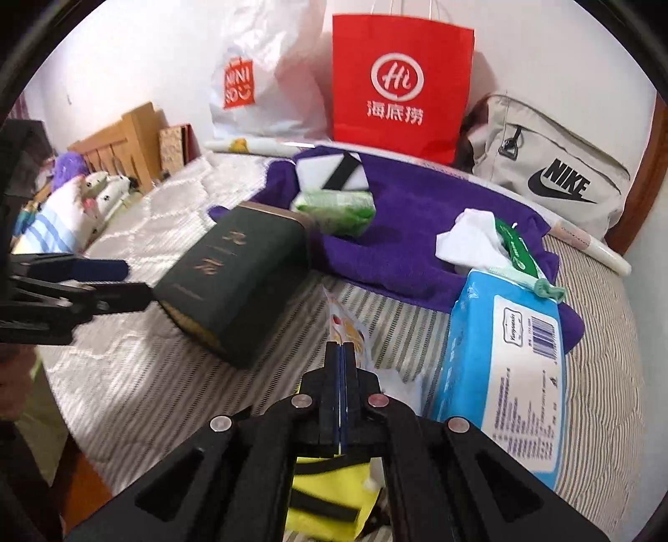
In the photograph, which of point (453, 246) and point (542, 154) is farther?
point (542, 154)

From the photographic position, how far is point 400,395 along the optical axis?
16.3 cm

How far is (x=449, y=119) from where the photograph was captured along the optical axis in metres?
0.325

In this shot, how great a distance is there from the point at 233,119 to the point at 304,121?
142mm

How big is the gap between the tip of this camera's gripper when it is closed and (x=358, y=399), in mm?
46

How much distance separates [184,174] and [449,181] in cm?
47.1

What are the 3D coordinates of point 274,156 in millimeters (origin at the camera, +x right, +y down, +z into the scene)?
(-120, -236, 423)

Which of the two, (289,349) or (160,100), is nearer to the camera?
(289,349)

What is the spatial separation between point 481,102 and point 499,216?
230 mm

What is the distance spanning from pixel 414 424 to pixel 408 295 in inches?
6.45

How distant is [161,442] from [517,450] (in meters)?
0.241

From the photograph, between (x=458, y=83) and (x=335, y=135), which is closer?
(x=458, y=83)

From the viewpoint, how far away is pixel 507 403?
11.0 centimetres

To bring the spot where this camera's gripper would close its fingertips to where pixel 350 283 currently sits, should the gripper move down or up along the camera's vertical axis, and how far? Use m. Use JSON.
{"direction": "up", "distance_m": 0.037}

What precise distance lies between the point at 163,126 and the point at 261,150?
633 millimetres

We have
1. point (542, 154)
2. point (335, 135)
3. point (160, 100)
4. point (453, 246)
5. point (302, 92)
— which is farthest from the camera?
point (160, 100)

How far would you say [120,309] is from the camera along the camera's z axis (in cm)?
11.1

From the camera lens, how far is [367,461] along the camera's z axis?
13.0 centimetres

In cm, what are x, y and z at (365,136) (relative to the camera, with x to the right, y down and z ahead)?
(4.6, -26.6, 40.7)

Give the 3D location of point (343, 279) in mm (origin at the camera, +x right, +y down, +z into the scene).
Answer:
(4, -4, 239)

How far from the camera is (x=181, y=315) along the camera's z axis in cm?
14.6

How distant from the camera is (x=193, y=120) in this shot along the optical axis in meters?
0.602

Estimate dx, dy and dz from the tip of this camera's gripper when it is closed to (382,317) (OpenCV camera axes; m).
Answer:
(0.036, -0.008, 0.089)

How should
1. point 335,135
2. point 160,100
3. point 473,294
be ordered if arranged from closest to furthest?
point 473,294 → point 335,135 → point 160,100

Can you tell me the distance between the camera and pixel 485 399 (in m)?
0.113

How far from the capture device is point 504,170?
31.7cm

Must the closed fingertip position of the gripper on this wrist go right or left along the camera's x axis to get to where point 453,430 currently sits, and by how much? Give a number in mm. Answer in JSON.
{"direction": "right", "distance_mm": 33}
